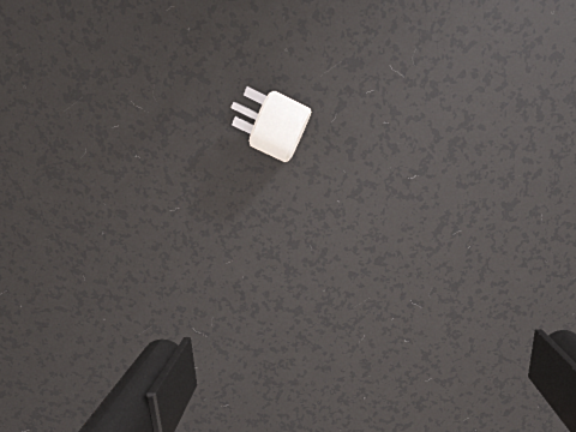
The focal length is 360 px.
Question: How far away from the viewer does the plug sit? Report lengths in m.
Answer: approx. 0.224m

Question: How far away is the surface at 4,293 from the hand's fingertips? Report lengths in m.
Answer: approx. 0.335m

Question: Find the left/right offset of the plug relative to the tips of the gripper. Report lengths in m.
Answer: 0.045m left

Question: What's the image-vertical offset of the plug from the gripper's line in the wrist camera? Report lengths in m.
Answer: 0.071m up

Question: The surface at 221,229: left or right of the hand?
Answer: left

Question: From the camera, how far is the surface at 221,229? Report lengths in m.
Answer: approx. 0.286m

